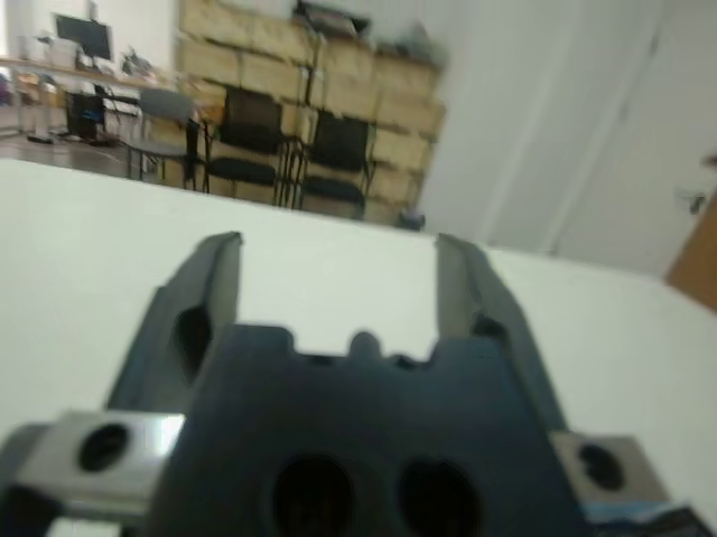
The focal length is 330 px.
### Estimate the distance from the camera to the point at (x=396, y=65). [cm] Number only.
237

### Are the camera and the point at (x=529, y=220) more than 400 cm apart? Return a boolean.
False

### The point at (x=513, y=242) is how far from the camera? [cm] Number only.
261

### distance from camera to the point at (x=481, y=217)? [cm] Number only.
259

